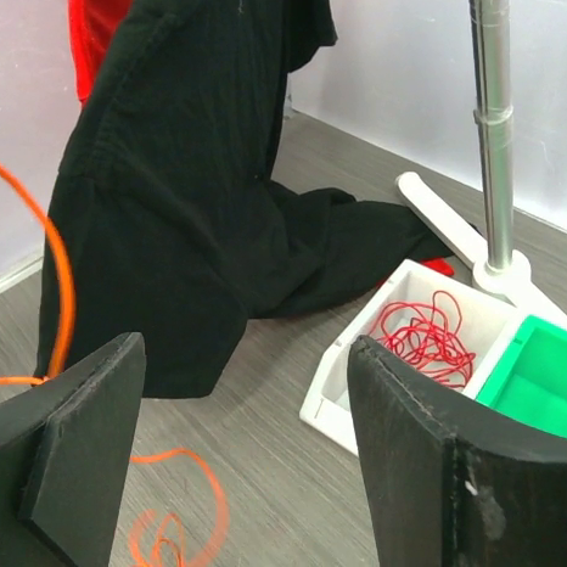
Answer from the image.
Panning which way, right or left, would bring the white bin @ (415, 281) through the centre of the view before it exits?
Right
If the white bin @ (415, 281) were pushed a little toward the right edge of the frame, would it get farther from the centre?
Yes
